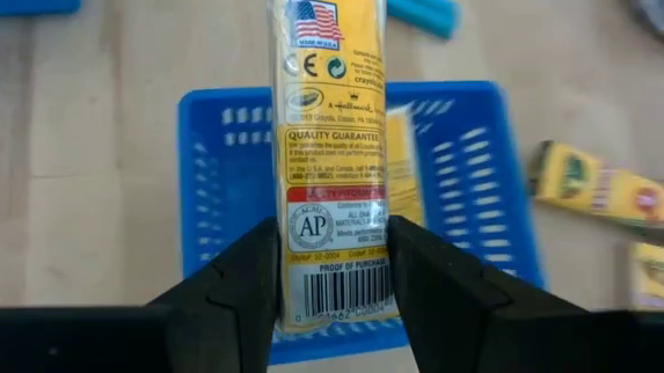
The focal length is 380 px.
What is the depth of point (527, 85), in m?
0.253
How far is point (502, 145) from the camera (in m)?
0.176
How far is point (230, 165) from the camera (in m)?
0.211
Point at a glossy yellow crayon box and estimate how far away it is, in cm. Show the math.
Location: (578, 183)
Endpoints: (593, 213), (607, 165)
Size in pixels = √((607 − 593)² + (213 − 165)²) = 50 px
Physical size ≈ 3.0 cm
Distance from the camera = focal length × physical size ÷ size in pixels = 380 × 3.0 ÷ 50 = 22.8 cm
